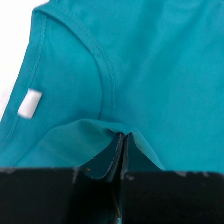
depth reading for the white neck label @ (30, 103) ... 17.6 cm.
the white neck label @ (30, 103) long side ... 2.9 cm.
